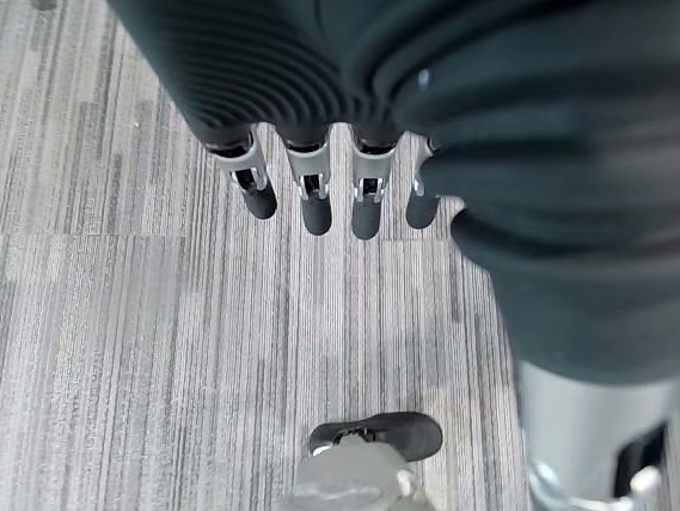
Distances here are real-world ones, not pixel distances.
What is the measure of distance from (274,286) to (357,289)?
0.392 feet

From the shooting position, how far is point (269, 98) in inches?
2.87

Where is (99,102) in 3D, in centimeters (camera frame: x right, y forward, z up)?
(-35.7, 58.2, 22.7)

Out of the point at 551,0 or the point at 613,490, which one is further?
the point at 613,490

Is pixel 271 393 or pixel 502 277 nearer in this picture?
pixel 502 277

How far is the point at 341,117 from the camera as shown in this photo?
0.255 ft

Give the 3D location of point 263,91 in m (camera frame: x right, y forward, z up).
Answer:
(-0.014, 0.071, 0.030)

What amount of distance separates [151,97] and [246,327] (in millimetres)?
374

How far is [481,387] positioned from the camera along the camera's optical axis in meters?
0.50

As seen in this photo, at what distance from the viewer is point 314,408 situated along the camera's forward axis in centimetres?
50.1

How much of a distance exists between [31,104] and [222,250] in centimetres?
36.6

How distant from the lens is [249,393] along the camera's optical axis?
506mm

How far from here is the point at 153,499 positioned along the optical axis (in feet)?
1.58

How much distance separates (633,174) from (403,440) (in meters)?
0.50

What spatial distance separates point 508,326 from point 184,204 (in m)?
0.56

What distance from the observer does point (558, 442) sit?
0.08 metres

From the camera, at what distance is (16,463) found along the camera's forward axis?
1.609 ft

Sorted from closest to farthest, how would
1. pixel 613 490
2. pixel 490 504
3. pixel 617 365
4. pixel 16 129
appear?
pixel 617 365 → pixel 613 490 → pixel 490 504 → pixel 16 129

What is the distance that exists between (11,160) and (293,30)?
2.310ft

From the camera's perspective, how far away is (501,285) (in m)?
0.06

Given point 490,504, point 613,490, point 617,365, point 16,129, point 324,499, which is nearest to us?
point 617,365

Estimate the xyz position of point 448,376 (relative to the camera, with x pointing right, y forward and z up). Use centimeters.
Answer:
(15.2, 50.7, -16.8)

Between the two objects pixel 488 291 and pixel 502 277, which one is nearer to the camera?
pixel 502 277
